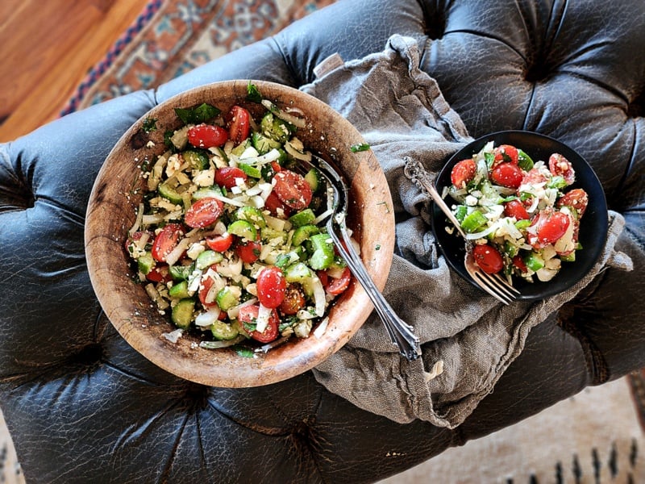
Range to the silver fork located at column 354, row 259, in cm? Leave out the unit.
66.0

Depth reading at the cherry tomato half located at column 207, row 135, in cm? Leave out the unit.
69.0

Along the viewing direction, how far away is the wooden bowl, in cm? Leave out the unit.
67.6

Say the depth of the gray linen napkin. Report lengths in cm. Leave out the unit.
75.3

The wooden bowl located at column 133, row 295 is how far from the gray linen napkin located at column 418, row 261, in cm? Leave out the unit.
25.8

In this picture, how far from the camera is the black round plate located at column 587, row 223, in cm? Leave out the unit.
73.9

